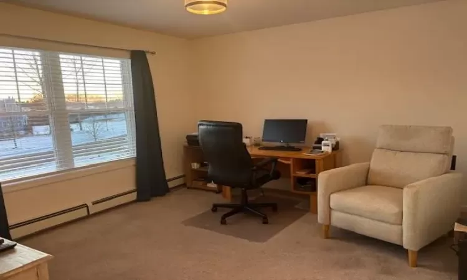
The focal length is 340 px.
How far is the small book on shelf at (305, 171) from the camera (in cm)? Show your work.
Endpoints: (296, 172), (312, 171)
Physical size ≈ 17.8 cm
Apparent size = √((312 - 296)² + (172 - 171)²) = 16 px
Distance = focal length · physical size / apparent size = 340 · 17.8 / 16 = 378.2 cm
